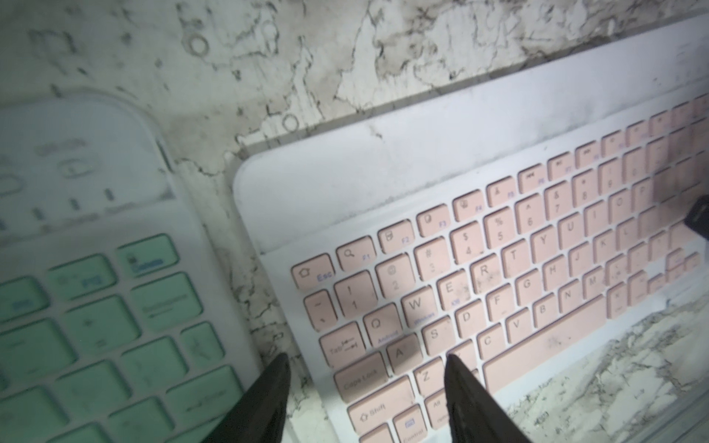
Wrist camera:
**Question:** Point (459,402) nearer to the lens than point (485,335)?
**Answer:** yes

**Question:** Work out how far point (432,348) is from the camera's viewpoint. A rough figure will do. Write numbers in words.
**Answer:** eleven centimetres

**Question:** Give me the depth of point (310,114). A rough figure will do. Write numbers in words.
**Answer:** eight centimetres

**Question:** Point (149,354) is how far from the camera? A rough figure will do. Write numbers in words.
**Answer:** eight centimetres

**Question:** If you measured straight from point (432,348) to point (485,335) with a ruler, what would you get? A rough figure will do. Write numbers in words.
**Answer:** three centimetres

